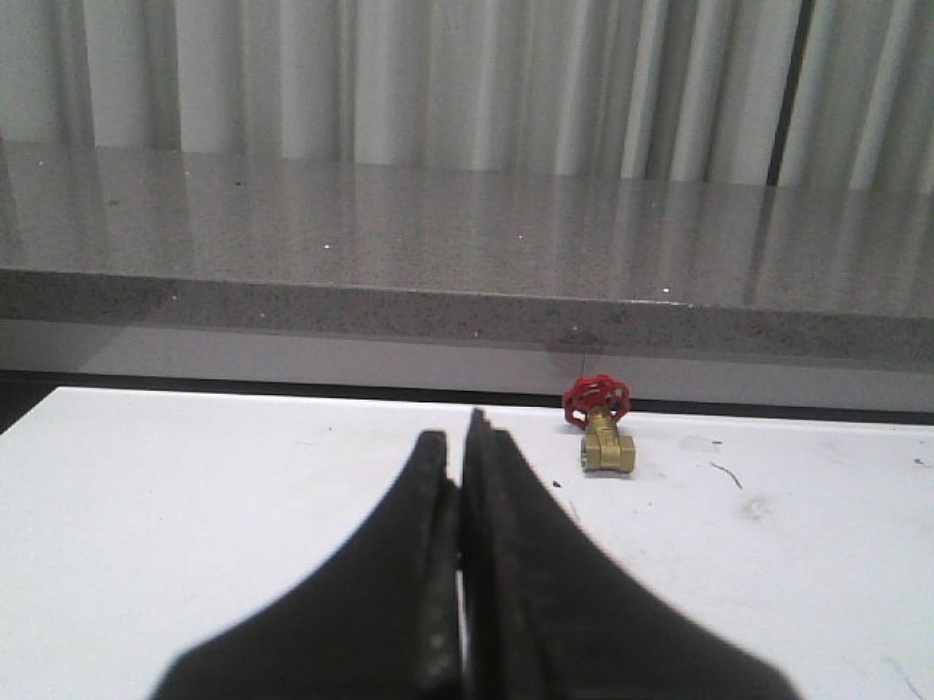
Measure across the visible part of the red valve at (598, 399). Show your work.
Physical span ~ 5.0 cm
Edges: (563, 406), (629, 394)
Apparent span = sqrt((629 - 563)**2 + (406 - 394)**2) = 67 px
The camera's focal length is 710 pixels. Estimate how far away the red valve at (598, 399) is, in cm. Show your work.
Depth = focal length * physical span / apparent span = 710 * 5.0 / 67 = 53.0 cm
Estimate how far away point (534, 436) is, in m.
0.540
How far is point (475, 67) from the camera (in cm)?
110.1
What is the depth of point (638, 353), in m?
0.576
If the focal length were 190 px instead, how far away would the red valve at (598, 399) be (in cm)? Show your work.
Depth = focal length * physical span / apparent span = 190 * 5.0 / 67 = 14.2 cm
